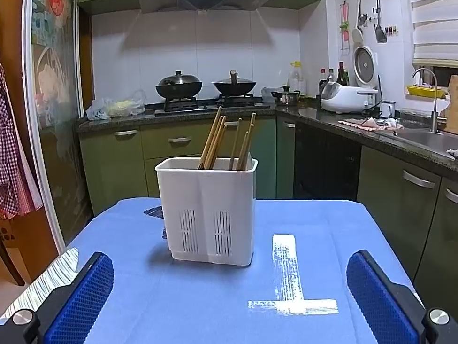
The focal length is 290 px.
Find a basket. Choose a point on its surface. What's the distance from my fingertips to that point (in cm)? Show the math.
Where the fingertips would meet: at (229, 256), depth ≈ 12.9 cm
Basket: at (209, 213), depth ≈ 41.6 cm
Forward = object depth − fingertip depth = 41.6 − 12.9 = 28.7 cm
Right of the fingertips ≈ -2.6 cm
Down from the fingertips ≈ 1.7 cm
Distance = √(forward² + right² + down²) = √(28.7² + (-2.6)² + 1.7²) = 28.9 cm
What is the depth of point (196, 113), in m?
1.74
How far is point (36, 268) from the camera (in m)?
1.27
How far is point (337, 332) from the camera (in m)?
0.29
